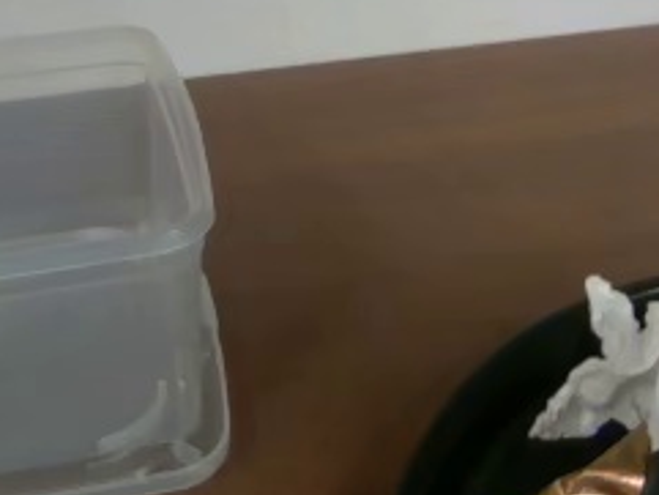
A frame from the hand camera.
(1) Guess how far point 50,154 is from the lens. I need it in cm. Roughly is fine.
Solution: Close to 43 cm.
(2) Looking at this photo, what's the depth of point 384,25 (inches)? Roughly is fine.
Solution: 25 in or so.
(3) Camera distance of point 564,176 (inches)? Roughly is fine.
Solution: About 20 in from the camera.
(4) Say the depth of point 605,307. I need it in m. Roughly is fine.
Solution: About 0.36 m from the camera.
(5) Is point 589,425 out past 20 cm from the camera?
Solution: Yes
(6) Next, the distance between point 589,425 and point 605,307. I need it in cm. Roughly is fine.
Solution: I get 6 cm.
